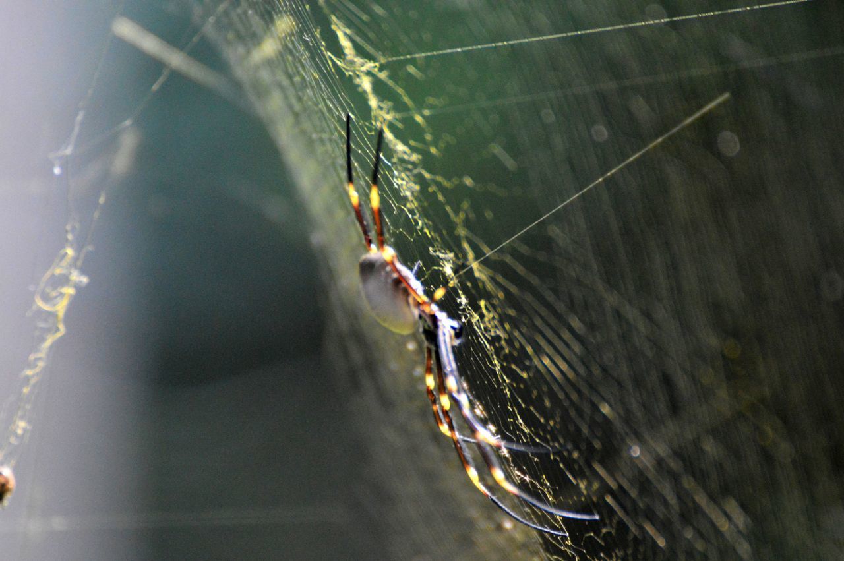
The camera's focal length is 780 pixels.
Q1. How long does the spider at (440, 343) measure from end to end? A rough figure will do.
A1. about 0.07 meters

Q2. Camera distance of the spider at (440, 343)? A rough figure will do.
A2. about 0.13 meters

